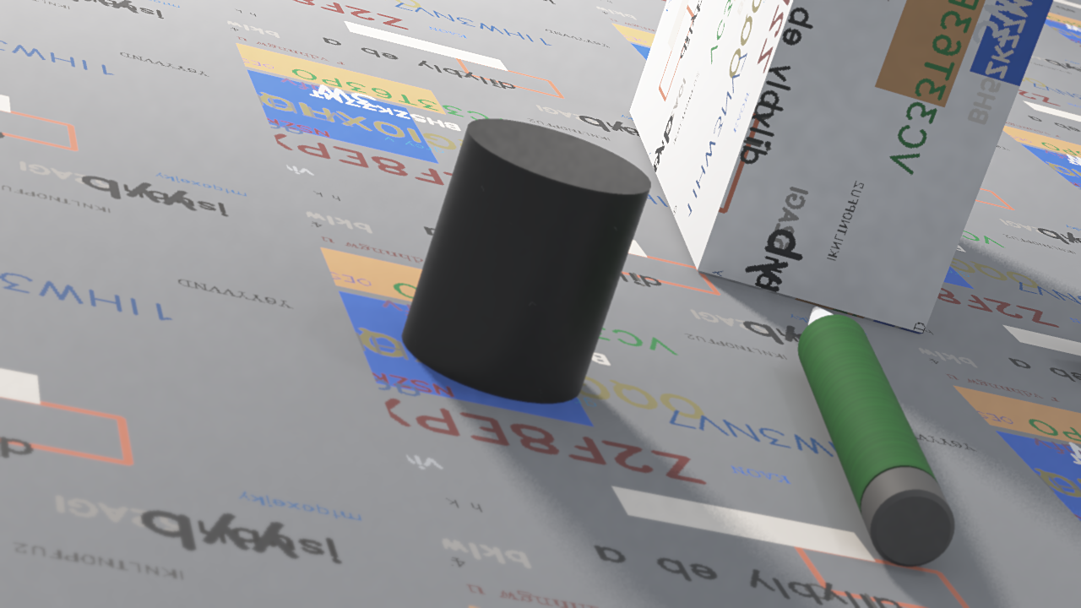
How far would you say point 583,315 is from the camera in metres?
0.47

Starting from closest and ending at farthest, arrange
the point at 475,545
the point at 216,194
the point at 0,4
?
1. the point at 475,545
2. the point at 216,194
3. the point at 0,4

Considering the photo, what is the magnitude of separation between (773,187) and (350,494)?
8.42 inches

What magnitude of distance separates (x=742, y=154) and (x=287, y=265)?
0.14 metres

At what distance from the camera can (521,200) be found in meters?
0.46

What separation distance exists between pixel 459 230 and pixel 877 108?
0.16 m

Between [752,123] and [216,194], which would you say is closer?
[216,194]

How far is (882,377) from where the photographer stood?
1.675ft

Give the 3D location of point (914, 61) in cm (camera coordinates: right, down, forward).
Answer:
(9.1, -5.9, 58.2)

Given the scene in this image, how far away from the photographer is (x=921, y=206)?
0.60 metres

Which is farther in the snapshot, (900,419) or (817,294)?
(817,294)

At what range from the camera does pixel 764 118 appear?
0.58 meters

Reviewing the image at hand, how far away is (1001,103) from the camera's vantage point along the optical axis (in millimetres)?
588

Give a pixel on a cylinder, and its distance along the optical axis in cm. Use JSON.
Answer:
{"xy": [524, 261], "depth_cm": 46.3}

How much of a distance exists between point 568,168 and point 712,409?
0.07 m

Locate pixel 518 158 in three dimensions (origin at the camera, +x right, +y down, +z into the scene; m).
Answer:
(-0.004, -0.028, 0.464)

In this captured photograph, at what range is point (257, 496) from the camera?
1.294 ft

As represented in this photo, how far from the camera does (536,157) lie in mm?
469
